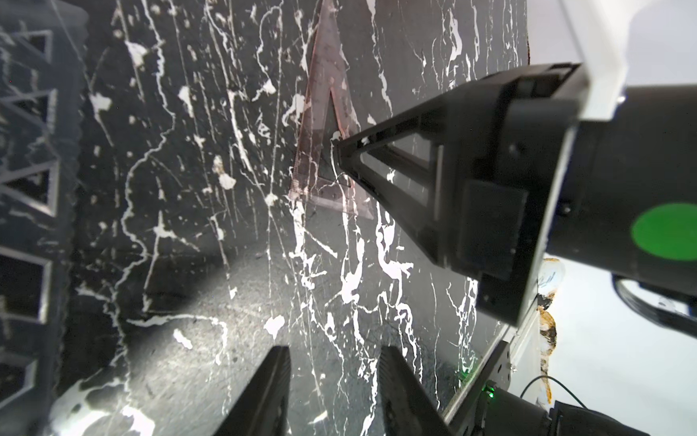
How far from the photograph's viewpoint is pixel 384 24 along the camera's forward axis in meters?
0.186

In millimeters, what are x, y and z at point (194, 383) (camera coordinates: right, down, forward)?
(-67, 67, 114)

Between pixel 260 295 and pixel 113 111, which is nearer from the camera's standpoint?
pixel 113 111

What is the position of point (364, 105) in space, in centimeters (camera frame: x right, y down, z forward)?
(1.0, -7.1, 17.7)

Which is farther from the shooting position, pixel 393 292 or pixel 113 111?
pixel 393 292

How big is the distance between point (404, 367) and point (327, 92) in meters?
0.136

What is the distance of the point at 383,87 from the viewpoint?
7.46 inches

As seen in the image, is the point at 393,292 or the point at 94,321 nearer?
the point at 94,321

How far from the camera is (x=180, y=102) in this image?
103mm

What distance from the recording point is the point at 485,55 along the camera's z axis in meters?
0.314

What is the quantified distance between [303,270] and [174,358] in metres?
0.068

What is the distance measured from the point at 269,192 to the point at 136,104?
61 mm

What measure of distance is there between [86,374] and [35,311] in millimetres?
26

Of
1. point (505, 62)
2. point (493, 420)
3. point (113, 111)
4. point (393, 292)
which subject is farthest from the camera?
point (505, 62)

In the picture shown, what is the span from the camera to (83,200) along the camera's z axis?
0.281 feet

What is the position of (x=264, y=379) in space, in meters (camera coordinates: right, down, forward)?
(-0.024, 0.042, 0.075)

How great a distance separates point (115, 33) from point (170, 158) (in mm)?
43

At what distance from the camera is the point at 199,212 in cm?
11.1

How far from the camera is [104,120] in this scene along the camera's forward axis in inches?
3.45

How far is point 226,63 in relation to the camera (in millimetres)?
114

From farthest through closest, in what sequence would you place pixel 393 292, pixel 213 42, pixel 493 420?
pixel 493 420, pixel 393 292, pixel 213 42

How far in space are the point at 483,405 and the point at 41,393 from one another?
0.383 metres

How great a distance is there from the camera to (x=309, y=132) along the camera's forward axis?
148 millimetres
